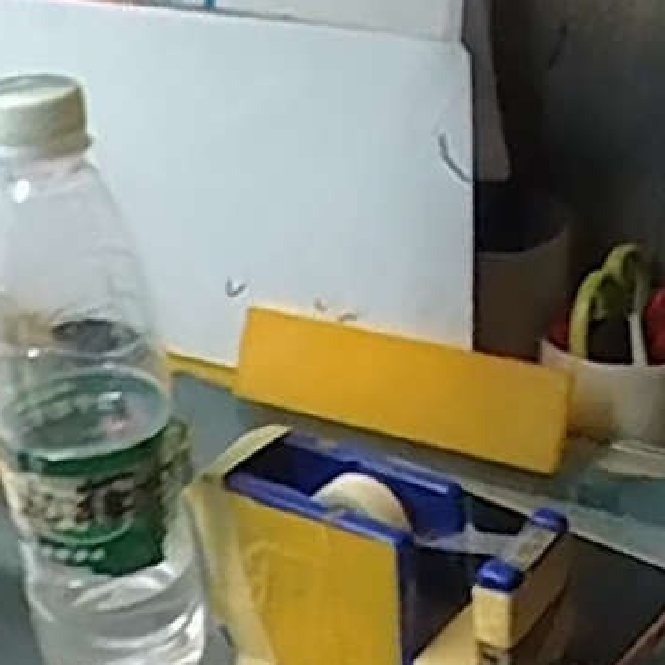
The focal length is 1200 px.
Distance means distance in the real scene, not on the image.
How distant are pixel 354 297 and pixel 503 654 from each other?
0.962 ft

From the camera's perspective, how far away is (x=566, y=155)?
0.685 metres

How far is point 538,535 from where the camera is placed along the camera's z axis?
398mm

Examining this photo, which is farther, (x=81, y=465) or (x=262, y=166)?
(x=262, y=166)

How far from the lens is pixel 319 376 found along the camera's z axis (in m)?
0.657

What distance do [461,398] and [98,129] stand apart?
25.3cm

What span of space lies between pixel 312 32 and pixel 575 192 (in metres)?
0.194

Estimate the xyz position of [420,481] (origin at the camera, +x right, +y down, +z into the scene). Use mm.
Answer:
(32, 54, 428)

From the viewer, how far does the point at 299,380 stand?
666mm

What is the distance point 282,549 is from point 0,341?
0.122 meters

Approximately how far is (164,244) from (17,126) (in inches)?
12.79

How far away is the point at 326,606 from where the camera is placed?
1.398 ft

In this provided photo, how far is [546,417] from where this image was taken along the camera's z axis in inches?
23.15

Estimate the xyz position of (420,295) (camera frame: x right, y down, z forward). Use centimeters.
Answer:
(4.5, -1.9, 61.8)

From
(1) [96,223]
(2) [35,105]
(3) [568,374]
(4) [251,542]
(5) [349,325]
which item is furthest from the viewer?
(1) [96,223]

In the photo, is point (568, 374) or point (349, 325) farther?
point (349, 325)

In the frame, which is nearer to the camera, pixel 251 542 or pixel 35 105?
pixel 35 105

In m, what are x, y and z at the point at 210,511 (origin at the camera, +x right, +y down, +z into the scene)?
(-0.045, 0.066, 0.441)

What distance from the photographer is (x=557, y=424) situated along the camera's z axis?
58.7cm

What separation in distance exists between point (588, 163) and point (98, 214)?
28.1cm

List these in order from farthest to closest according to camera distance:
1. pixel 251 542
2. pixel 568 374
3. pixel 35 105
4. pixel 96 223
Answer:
pixel 96 223 → pixel 568 374 → pixel 251 542 → pixel 35 105

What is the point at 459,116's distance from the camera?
1.821ft

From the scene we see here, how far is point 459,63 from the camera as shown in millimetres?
547
